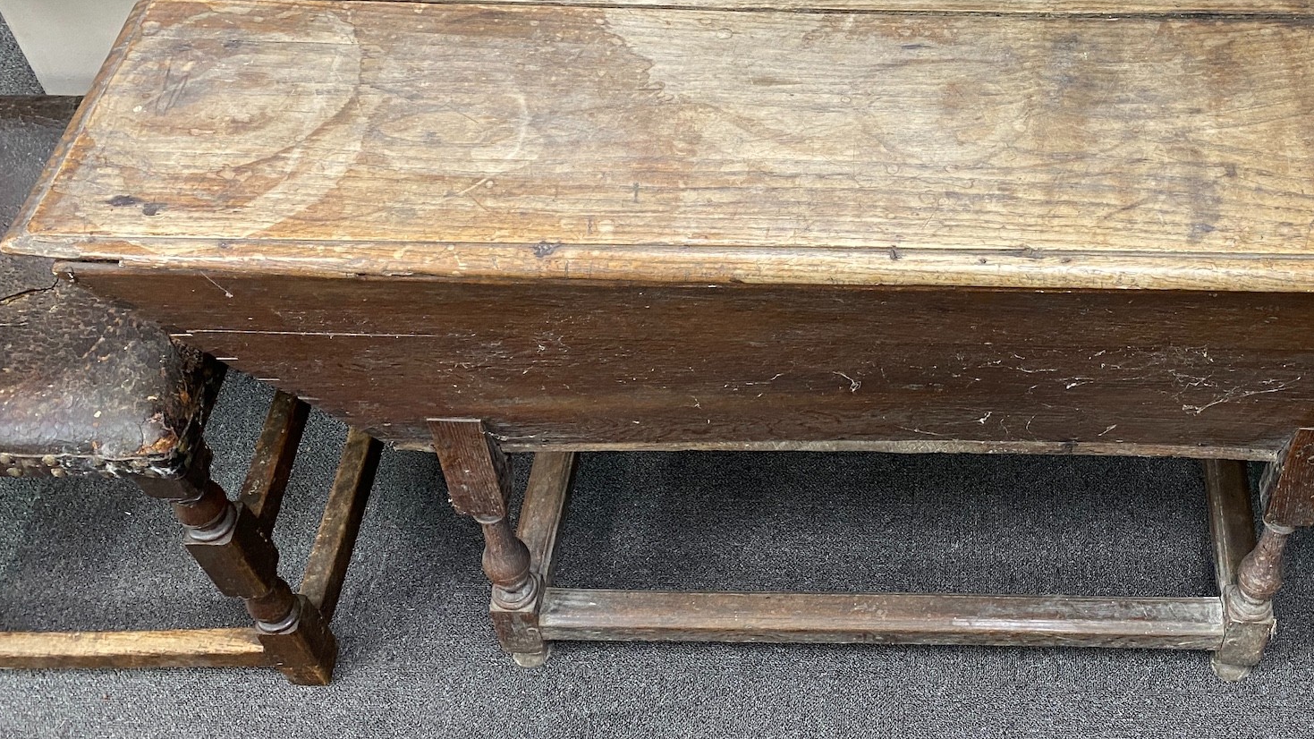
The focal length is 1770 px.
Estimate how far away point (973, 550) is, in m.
1.903
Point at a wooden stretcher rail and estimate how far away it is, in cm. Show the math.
Pixel: (884, 619)
Endpoints: (541, 613), (1220, 624)
Apparent size = √((1220 − 541)² + (624 − 613)²) = 679 px
True size ≈ 67.2 cm
Distance from the camera = focal length × true size / apparent size = 1770 × 67.2 / 679 = 175.2 cm
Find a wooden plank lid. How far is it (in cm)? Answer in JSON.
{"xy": [876, 62], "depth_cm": 145.2}
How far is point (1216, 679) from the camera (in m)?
1.808
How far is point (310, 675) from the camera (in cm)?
176.1
